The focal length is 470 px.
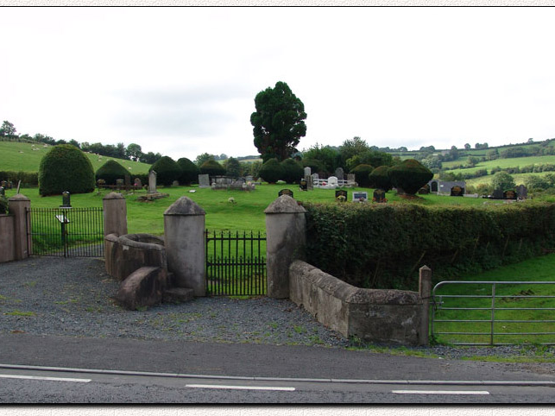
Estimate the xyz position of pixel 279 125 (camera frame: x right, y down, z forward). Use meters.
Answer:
(0.24, -11.79, 66.88)

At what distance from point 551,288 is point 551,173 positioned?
679 centimetres

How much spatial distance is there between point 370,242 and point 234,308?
4880mm

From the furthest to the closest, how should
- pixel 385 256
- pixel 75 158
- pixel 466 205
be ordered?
pixel 75 158
pixel 466 205
pixel 385 256

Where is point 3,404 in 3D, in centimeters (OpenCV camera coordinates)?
(-241, 172, 408)

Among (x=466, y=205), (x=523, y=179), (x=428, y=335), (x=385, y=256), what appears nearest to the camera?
(x=428, y=335)

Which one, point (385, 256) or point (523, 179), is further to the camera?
point (523, 179)

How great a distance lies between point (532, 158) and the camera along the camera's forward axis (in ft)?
67.1

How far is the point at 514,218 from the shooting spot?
17.5 metres

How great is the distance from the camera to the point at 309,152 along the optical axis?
6967cm

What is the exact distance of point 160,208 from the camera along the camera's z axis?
1097 inches

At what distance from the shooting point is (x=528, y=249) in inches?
722

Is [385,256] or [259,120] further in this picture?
[259,120]

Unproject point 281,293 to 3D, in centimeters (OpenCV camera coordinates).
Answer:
(10, 193, 1060)

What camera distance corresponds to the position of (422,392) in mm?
4749

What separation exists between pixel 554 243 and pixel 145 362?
19.0 meters

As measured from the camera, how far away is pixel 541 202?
19.2 metres

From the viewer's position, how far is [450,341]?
7.79m

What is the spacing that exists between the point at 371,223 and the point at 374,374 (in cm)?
760

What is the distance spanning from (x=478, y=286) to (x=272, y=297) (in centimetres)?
761

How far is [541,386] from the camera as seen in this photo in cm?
508

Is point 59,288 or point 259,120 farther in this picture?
point 259,120

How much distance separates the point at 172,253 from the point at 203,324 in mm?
2802
